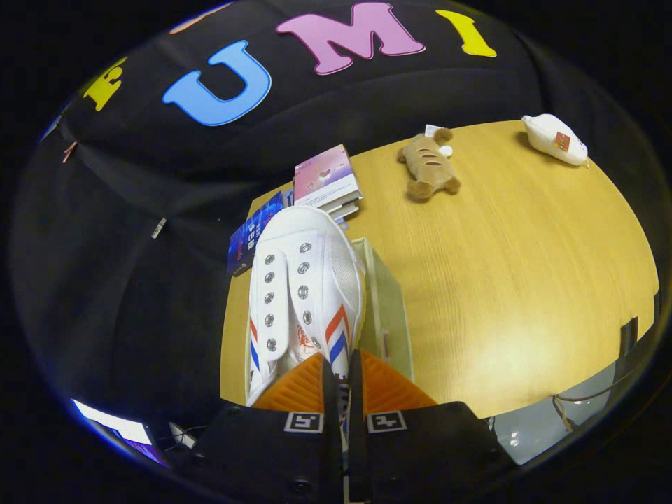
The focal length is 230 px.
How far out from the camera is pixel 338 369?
112 mm

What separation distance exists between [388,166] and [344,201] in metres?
0.254

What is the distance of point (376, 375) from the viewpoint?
0.336ft

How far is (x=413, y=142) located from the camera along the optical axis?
527 millimetres

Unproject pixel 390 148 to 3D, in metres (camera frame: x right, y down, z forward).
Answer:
(0.177, -0.402, 0.684)

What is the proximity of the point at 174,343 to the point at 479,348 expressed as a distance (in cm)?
99.2

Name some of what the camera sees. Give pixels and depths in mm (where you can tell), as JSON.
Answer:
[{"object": "white shoe", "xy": [301, 280], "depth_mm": 141}, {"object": "storage box", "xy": [385, 308]}]

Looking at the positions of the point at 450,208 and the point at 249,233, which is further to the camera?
the point at 249,233

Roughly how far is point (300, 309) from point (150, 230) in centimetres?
103.1

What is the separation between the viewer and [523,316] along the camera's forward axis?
10.31 inches

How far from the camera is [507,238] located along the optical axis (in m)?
0.345

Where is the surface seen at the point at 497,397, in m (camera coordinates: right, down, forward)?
(0.242, 0.250, 0.210)

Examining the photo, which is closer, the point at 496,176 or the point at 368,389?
the point at 368,389

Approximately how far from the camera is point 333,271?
0.138 metres

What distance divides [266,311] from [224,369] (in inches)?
21.51

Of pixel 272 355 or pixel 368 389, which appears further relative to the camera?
pixel 272 355

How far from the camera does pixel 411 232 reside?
462mm

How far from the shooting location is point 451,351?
301mm
